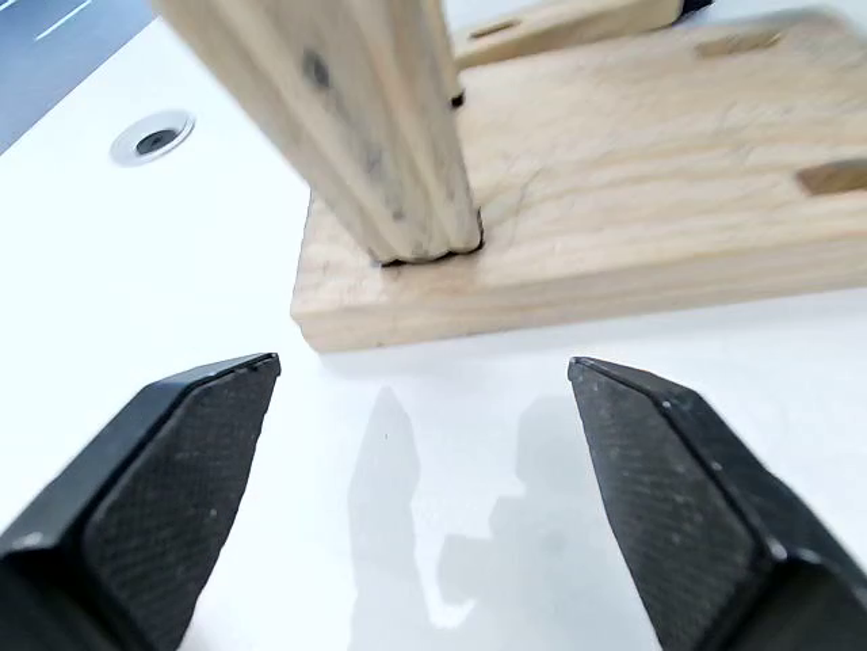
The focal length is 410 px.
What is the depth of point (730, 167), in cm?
13.9
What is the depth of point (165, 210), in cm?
22.6
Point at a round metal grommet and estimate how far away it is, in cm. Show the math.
Location: (145, 141)
Endpoints: (113, 156), (192, 117)
Size in pixels = sqrt((192 - 113)^2 + (156 - 117)^2) = 88 px
True size: about 5.7 cm
Distance from the camera = focal length * true size / size in pixels = 410 * 5.7 / 88 = 26.6 cm
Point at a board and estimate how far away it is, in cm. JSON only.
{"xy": [679, 168], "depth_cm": 14.3}
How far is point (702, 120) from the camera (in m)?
0.15
